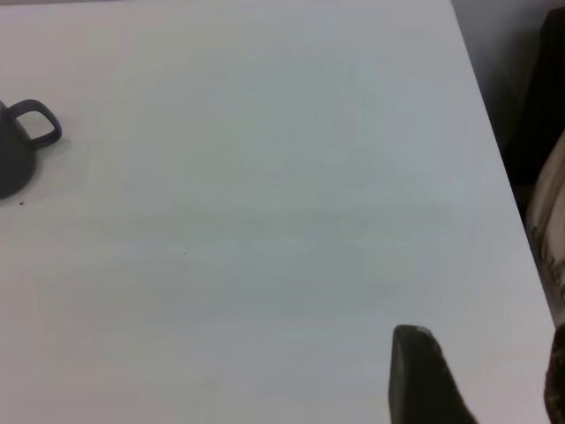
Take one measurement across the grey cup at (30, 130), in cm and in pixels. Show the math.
Real span ~ 8.4 cm
Edges: (30, 99), (30, 179)
Apparent span = 179 - 99 = 80 px
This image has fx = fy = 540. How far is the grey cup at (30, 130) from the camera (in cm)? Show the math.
Distance = focal length * real span / apparent span = 540 * 8.4 / 80 = 56.7 cm
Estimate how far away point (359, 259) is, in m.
0.518
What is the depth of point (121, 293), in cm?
50.5
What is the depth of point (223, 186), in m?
0.565
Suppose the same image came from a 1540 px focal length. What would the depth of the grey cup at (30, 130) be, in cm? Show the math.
Distance = focal length * real span / apparent span = 1540 * 8.4 / 80 = 161.7 cm
